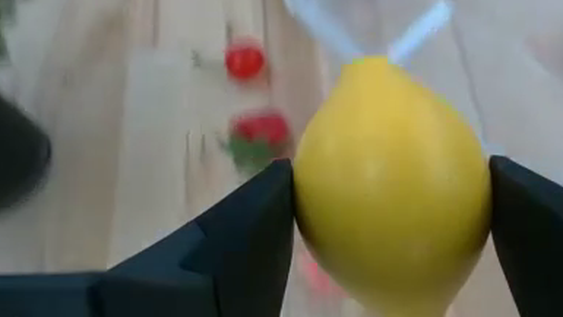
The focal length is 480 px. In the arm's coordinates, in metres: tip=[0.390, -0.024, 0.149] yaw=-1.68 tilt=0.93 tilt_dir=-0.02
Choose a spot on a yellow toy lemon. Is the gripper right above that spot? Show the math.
Yellow toy lemon: pixel (391, 159)
Going straight down, the gripper lands at: (388, 181)
Offset right in the image ≈ 0.002 m
Offset up in the image ≈ -0.005 m (measured in the arm's xy plane; from this camera angle, the point appears above the landing spot)
Image right, in the arm's axes = (cos(yaw), sin(yaw)) = (cos(-1.68), sin(-1.68)) = (-0.109, -0.994)
Image up, in the arm's axes = (-sin(yaw), cos(yaw)) = (0.994, -0.109)
Move = offset right * image right + offset up * image up = 0.002 * (-0.109, -0.994) + (-0.005) * (0.994, -0.109) = (-0.005, -0.001) m
Target = tip + move = (0.390, -0.024) + (-0.005, -0.001) = (0.385, -0.025) m
Length of the move = sqrt((-0.005)^2 + (-0.001)^2) = 0.005 m
Lined up (within 0.02 m)? 0.005 < 0.02, so yes
